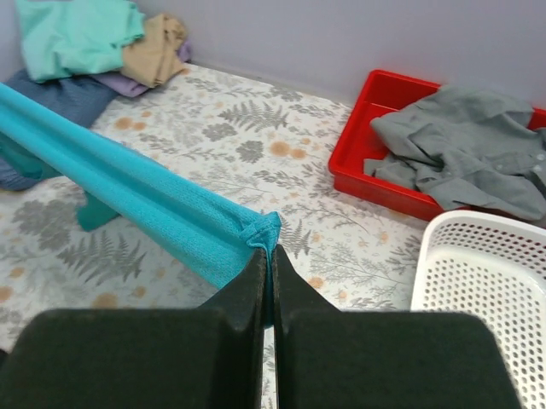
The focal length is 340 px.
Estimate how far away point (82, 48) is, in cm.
71.7
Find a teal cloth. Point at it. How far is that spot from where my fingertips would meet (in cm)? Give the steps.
Where the fingertips would meet: at (270, 251), depth ≈ 14.9 cm
Teal cloth: at (71, 37), depth ≈ 72.6 cm
Forward = object depth − fingertip depth = 72.6 − 14.9 = 57.7 cm
Right of the fingertips ≈ -44.2 cm
Down from the fingertips ≈ -39.3 cm
Total distance = √(forward² + right² + down²) = √(57.7² + (-44.2)² + (-39.3)²) = 82.6 cm
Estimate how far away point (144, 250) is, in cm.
57.7
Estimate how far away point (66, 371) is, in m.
0.031
